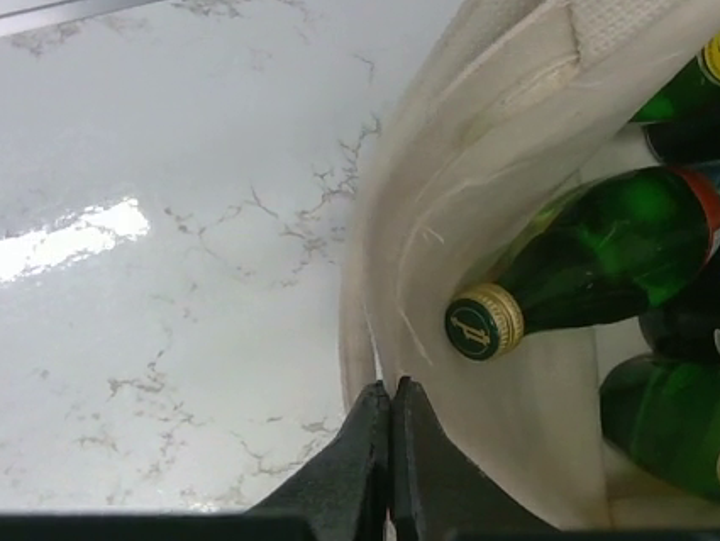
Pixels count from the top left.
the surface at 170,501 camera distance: 32.2 cm.
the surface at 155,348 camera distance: 32.0 cm.
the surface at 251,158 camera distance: 33.0 cm.
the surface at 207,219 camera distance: 32.5 cm.
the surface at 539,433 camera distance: 34.6 cm.
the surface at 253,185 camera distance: 33.1 cm.
